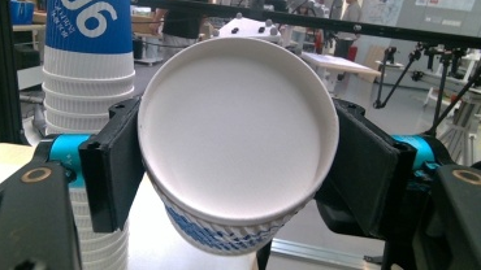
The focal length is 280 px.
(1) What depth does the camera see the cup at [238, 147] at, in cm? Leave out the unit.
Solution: 9.4
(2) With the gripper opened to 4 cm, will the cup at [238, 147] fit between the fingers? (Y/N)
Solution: N.
